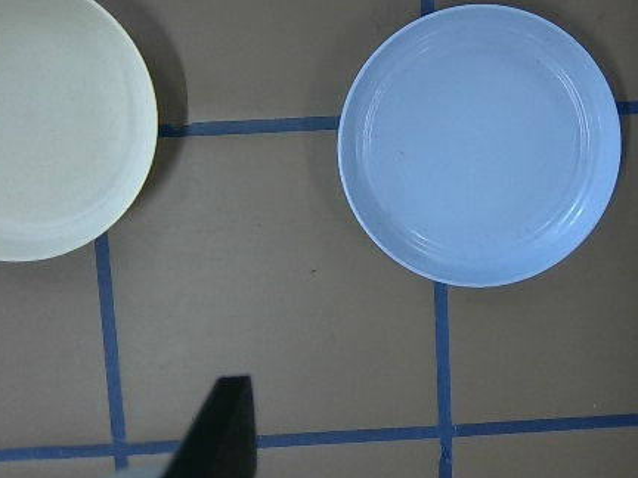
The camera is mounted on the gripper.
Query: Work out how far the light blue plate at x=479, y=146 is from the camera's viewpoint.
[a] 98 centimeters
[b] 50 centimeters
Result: b
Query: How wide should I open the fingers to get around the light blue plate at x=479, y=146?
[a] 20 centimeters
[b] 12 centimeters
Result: a
